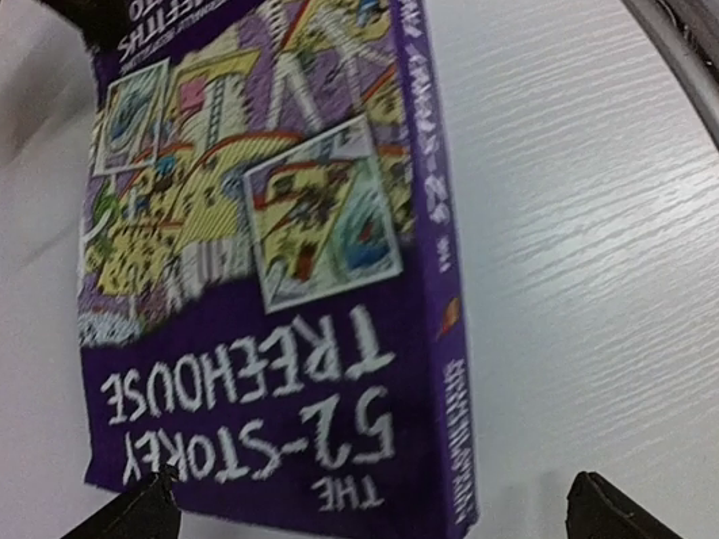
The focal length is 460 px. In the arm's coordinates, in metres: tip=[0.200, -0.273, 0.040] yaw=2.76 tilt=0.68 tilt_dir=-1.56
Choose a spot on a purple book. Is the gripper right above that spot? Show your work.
Purple book: pixel (272, 316)
Going straight down, the gripper lands at: (381, 500)
Gap right in the image: about -0.027 m
Gap up in the image: about 0.044 m
Image right, in the arm's axes = (cos(yaw), sin(yaw)) = (cos(2.76), sin(2.76)) = (-0.928, 0.372)
Image up, in the arm's axes = (-sin(yaw), cos(yaw)) = (-0.372, -0.928)
Move = gap right * image right + gap up * image up = -0.027 * (-0.928, 0.372) + 0.044 * (-0.372, -0.928) = (0.009, -0.051) m
New position = tip + move = (0.200, -0.273) + (0.009, -0.051) = (0.209, -0.324) m
Length of the move = sqrt(0.009^2 + (-0.051)^2) = 0.052 m
Lined up (within 0.02 m)? 0.052 >= 0.02, so no
